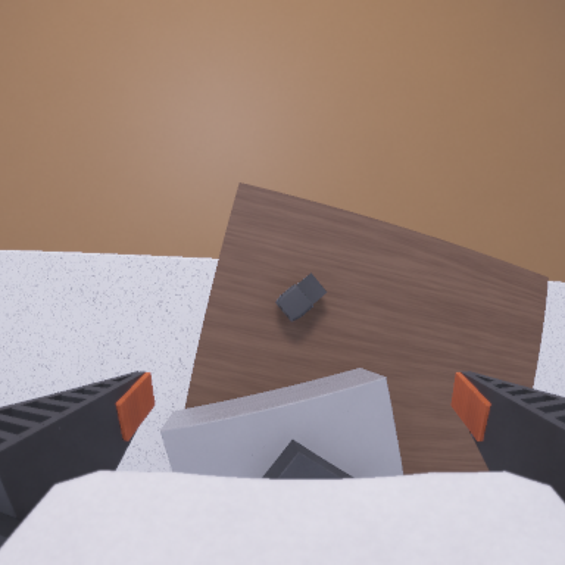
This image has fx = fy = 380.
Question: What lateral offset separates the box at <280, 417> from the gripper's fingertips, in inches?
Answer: 0.5 inches left

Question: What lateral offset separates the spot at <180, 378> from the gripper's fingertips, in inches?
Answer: 3.6 inches left

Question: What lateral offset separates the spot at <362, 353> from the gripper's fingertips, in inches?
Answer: 1.9 inches right

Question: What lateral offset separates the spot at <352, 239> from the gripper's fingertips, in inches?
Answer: 1.6 inches right

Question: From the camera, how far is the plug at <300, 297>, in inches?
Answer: 10.8 inches

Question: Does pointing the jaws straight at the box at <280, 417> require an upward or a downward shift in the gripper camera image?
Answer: down

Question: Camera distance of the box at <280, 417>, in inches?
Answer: 8.9 inches

